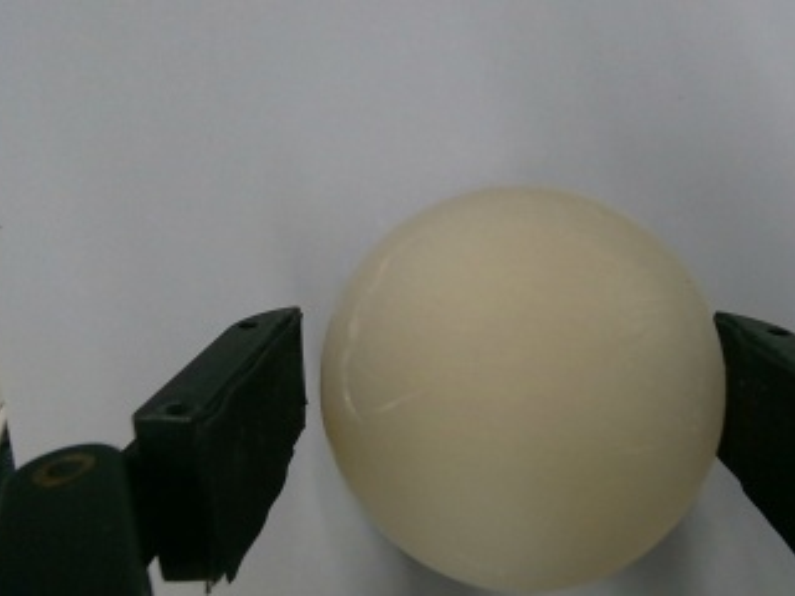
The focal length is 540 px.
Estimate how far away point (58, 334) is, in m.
0.121
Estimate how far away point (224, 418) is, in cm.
6.8
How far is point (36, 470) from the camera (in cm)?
6.2
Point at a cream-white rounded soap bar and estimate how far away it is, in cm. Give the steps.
Location: (525, 366)
Opposite edges: (321, 389), (724, 389)
Size in the image = 724 - 321 = 403 px
Physical size ~ 6.1 cm
Distance = focal length * physical size / size in the image = 540 * 6.1 / 403 = 8.2 cm
